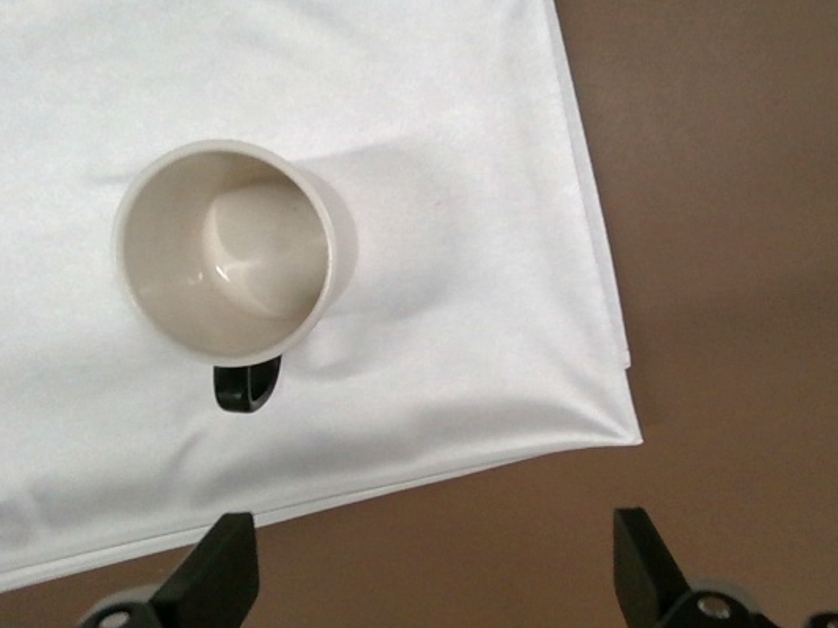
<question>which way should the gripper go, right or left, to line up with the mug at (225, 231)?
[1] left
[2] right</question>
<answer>1</answer>
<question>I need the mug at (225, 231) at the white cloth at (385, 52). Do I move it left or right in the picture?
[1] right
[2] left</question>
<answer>1</answer>
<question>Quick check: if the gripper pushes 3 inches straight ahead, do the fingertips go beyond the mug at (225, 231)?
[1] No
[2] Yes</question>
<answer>1</answer>
